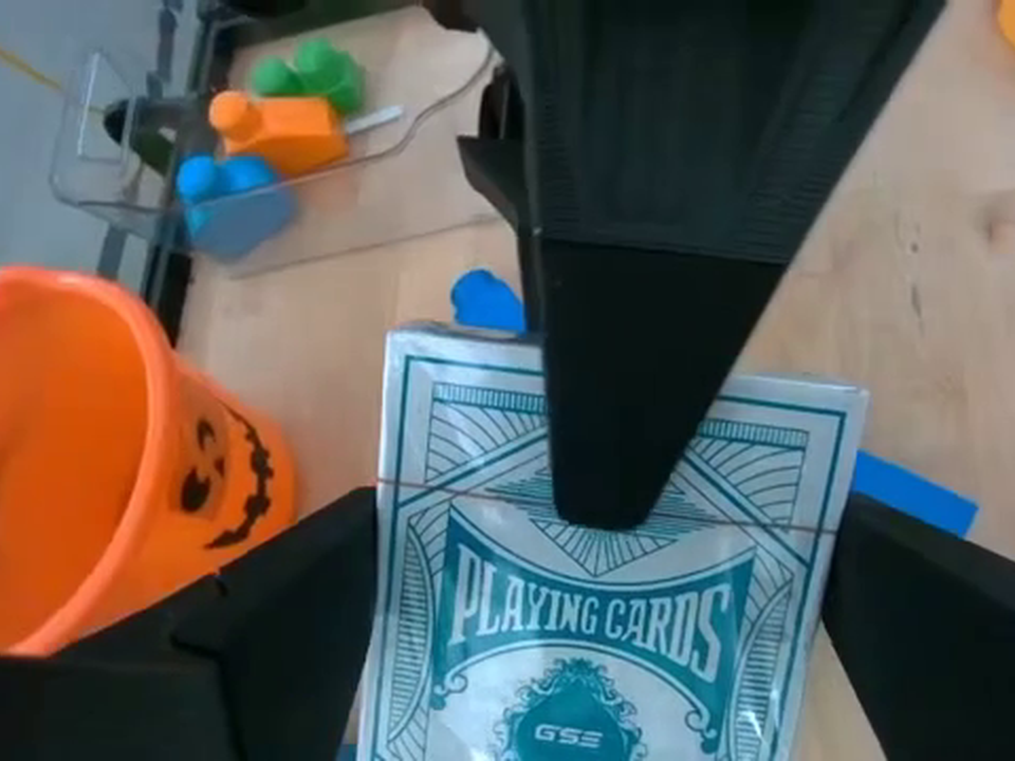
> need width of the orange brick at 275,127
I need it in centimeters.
approx. 4.2 cm
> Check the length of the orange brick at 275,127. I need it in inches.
approx. 2.9 in
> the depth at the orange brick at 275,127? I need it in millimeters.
approx. 415 mm
